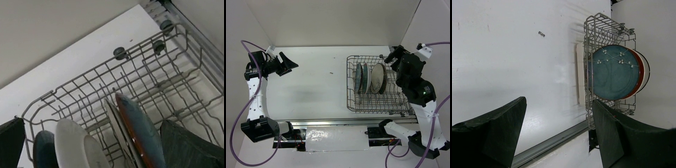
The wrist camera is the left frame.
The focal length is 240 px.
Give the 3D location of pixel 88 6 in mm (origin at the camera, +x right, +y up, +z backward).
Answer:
(-72, 234, -725)

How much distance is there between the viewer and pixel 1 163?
0.111 m

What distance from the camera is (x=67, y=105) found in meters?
0.650

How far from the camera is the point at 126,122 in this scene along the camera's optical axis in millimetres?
340

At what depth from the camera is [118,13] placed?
0.796 m

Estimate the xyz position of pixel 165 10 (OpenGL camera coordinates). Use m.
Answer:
(0.172, 0.235, -0.779)

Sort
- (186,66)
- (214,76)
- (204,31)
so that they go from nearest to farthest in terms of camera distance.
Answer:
(214,76)
(186,66)
(204,31)

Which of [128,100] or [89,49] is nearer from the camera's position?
[128,100]

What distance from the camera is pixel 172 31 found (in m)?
0.556

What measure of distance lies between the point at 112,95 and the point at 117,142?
0.126 m

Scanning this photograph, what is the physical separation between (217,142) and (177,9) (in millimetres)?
473

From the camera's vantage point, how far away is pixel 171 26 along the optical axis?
1.756 ft

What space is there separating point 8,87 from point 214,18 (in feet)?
2.190

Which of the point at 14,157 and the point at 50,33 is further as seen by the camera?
the point at 50,33

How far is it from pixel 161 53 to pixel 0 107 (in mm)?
550

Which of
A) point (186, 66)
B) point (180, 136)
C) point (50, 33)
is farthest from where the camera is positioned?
point (50, 33)

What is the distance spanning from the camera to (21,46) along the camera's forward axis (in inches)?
28.74

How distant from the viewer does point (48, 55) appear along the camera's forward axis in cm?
80.5

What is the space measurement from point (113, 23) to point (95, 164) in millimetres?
524

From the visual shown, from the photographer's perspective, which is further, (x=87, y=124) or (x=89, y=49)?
(x=89, y=49)

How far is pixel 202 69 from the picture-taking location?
1.826 ft

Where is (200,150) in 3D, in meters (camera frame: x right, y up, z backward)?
(0.035, -0.026, -0.093)

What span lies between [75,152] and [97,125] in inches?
8.73
